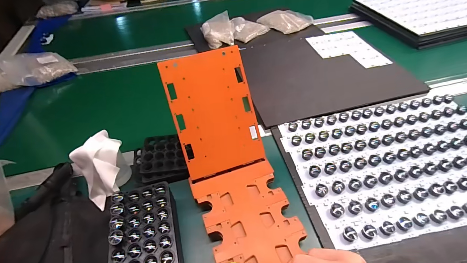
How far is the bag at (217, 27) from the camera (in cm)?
91.3
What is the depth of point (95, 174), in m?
0.42
